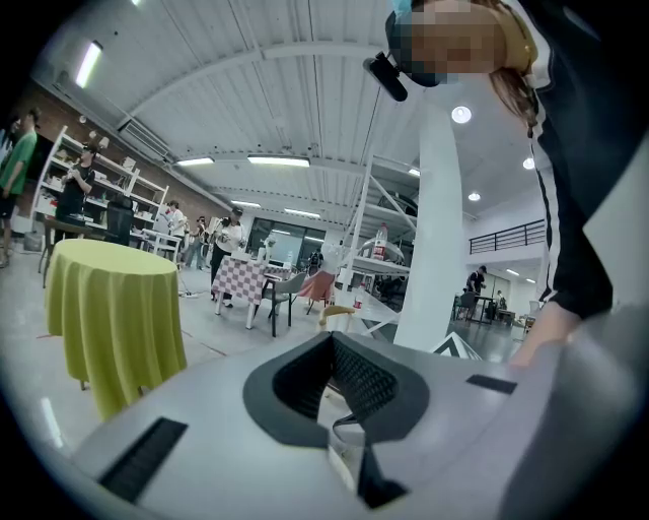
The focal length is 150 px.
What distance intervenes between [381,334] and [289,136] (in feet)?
10.935

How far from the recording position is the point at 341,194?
3.941 meters

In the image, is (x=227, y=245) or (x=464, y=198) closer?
(x=227, y=245)

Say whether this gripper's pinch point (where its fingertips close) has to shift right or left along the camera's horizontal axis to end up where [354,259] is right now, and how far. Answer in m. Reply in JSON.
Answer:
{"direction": "right", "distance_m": 0.188}

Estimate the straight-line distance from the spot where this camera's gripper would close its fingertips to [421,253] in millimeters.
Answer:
1069

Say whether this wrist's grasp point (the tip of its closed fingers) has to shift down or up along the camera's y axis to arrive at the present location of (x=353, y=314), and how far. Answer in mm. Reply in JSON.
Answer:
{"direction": "down", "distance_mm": 370}

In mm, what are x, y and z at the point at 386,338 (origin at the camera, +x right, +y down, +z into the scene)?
(673, 928, 1572)

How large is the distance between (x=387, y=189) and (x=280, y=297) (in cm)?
176.2

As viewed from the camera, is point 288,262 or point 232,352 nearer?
point 232,352

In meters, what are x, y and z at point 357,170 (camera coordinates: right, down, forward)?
(0.550, -1.641, 2.612)

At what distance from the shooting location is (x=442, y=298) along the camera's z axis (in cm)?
82.6

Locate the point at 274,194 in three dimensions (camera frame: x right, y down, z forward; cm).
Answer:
(-175.6, -207.1, 464.8)

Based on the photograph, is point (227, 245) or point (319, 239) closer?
point (227, 245)

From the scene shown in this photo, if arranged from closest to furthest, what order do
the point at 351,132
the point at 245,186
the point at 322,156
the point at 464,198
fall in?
the point at 351,132, the point at 322,156, the point at 245,186, the point at 464,198

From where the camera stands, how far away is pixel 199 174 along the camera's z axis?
3664 millimetres

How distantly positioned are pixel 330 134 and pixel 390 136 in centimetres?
93.7

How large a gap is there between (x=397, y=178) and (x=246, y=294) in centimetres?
200.8

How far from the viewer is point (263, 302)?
2.780 m

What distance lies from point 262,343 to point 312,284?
1.552 metres

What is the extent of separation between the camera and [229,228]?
6.620 feet

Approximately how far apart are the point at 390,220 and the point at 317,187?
300.1 centimetres

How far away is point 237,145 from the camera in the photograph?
2489mm

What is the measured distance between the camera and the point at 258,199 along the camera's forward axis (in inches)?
184.18

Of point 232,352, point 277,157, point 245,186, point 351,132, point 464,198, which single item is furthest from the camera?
point 464,198

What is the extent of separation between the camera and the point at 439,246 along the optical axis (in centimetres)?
87.1

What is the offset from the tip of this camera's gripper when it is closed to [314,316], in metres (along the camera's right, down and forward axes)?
(-0.253, 1.040, 2.630)

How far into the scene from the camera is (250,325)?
62.84 inches
